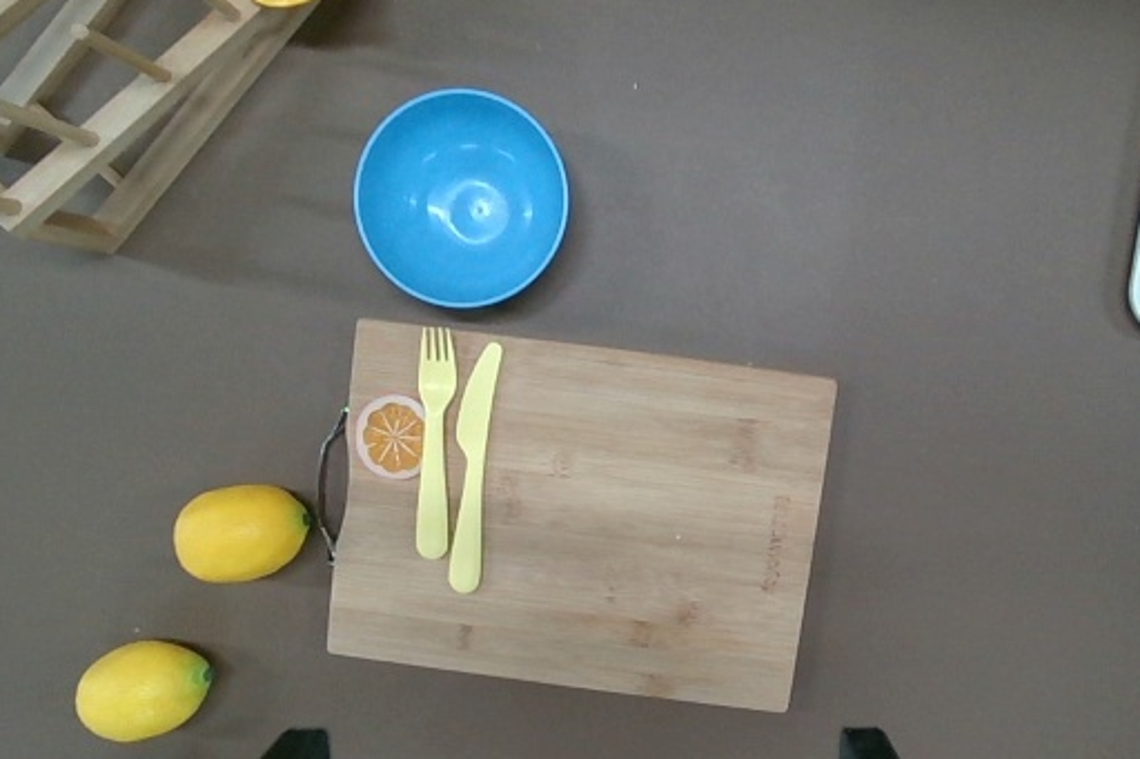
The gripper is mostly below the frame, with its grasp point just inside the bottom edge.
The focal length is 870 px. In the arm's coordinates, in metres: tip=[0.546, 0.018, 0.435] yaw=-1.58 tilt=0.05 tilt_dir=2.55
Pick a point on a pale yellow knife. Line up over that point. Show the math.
Pale yellow knife: at (473, 421)
Where the gripper would land: (642, 434)
Offset right in the picture ≈ -0.114 m
Offset up in the picture ≈ 0.011 m
Picture right, in the arm's axes = (cos(yaw), sin(yaw)) = (cos(-1.58), sin(-1.58)) = (-0.009, -1.000)
Picture up, in the arm's axes = (-sin(yaw), cos(yaw)) = (1.000, -0.009)
Move = offset right × picture right + offset up × picture up = -0.114 × (-0.009, -1.000) + 0.011 × (1.000, -0.009) = (0.012, 0.114) m
Goal = tip + move = (0.546, 0.018) + (0.012, 0.114) = (0.558, 0.132) m
Length of the move = √(0.012² + 0.114²) = 0.115 m
Lined up before the move (within 0.02 m)? 0.115 ≥ 0.02, so no
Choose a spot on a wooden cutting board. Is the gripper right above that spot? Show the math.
Wooden cutting board: at (651, 479)
Where the gripper would land: (642, 434)
Offset right in the picture ≈ 0.005 m
Offset up in the picture ≈ -0.030 m
Picture right, in the arm's axes = (cos(yaw), sin(yaw)) = (cos(-1.58), sin(-1.58)) = (-0.009, -1.000)
Picture up, in the arm's axes = (-sin(yaw), cos(yaw)) = (1.000, -0.009)
Move = offset right × picture right + offset up × picture up = 0.005 × (-0.009, -1.000) + (-0.030) × (1.000, -0.009) = (-0.030, -0.005) m
Goal = tip + move = (0.546, 0.018) + (-0.030, -0.005) = (0.516, 0.013) m
Length of the move = √((-0.030)² + (-0.005)²) = 0.030 m
Lined up (within 0.02 m)? 0.030 ≥ 0.02, so no
